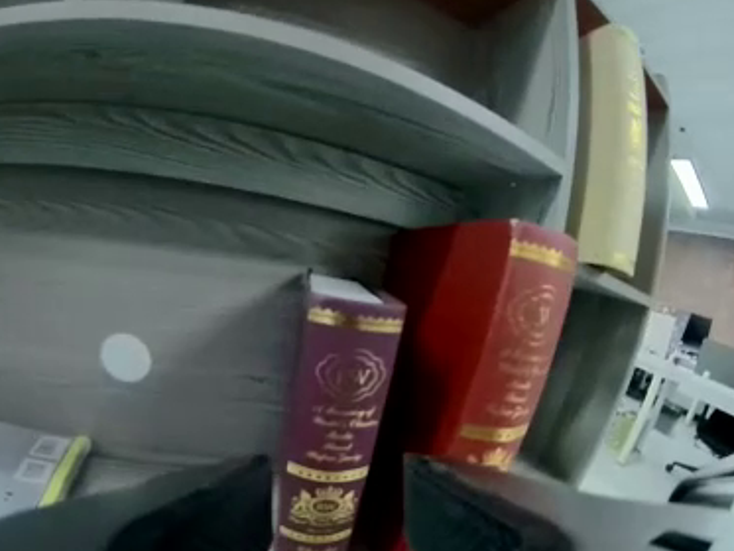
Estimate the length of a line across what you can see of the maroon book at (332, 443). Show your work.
Actual size ~ 4.3 cm
Opposite edges: (283, 436), (373, 450)
Size in pixels = sqrt((373 - 283)**2 + (450 - 436)**2) = 91 px
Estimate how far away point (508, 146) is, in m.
0.160
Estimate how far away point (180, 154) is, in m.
0.194
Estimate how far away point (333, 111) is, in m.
0.165
